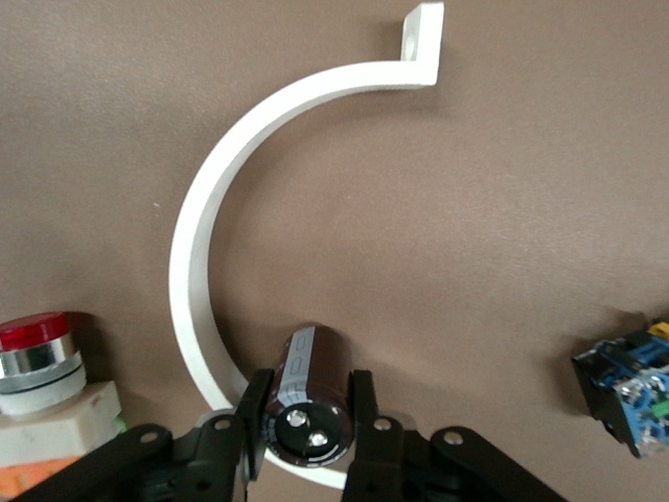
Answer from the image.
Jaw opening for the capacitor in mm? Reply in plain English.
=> About 25 mm.
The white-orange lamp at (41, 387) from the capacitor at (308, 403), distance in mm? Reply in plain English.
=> Roughly 99 mm.
